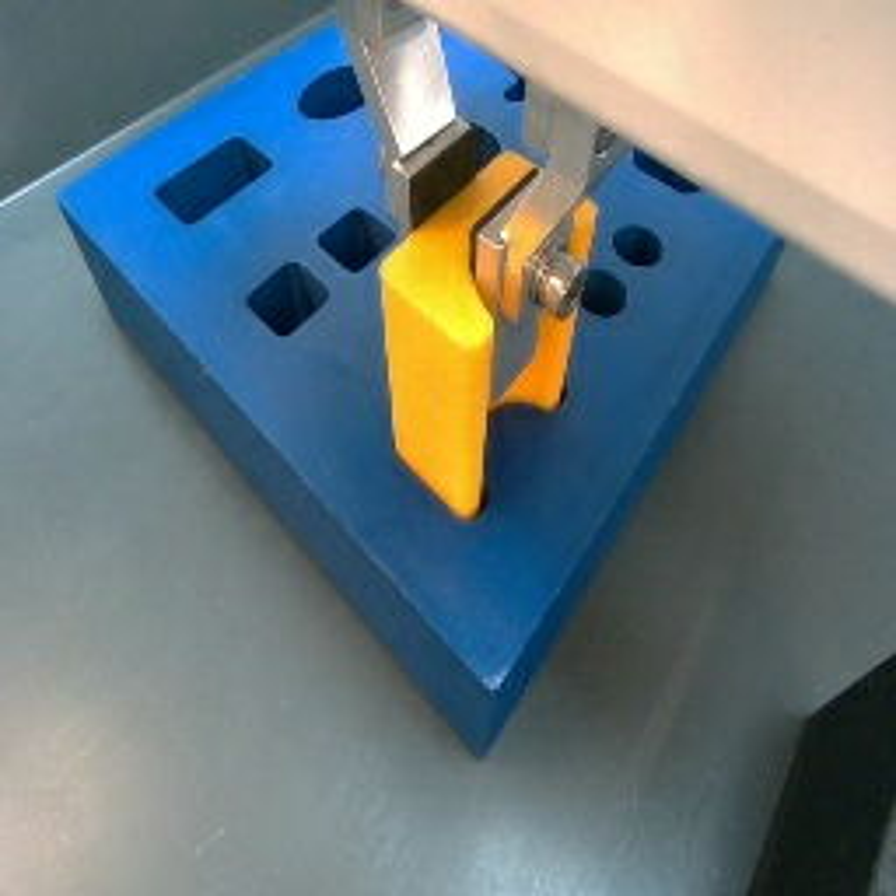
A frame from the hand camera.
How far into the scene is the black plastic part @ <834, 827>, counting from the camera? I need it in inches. 5.0in
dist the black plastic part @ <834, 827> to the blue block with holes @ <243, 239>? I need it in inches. 8.7in
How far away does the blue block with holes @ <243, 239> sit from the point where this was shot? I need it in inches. 8.0in
